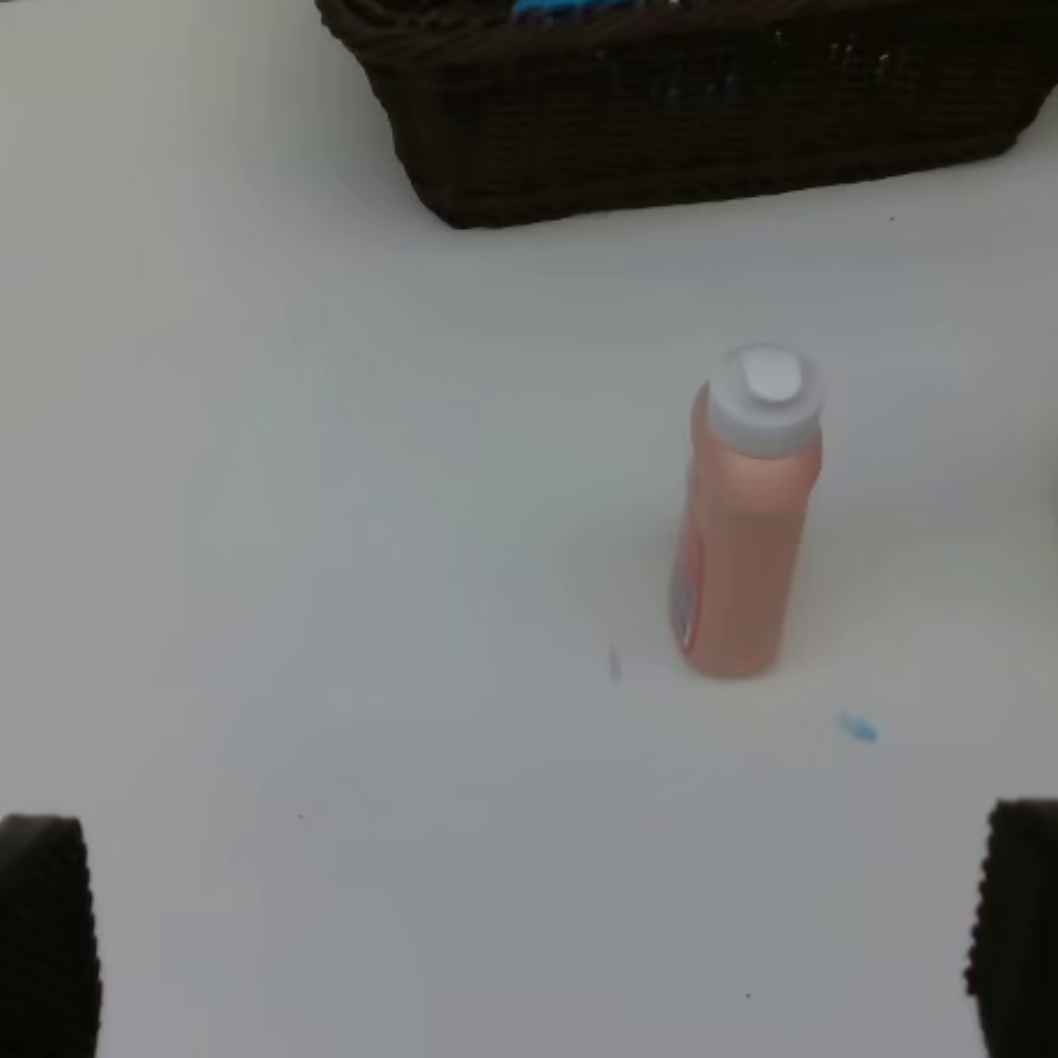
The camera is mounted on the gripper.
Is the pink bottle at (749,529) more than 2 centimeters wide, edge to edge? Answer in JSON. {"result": true}
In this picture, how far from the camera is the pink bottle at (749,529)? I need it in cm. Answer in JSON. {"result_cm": 36.2}
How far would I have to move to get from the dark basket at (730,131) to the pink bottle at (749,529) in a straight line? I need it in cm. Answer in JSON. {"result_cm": 21.2}
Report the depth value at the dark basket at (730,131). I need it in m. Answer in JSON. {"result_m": 0.515}
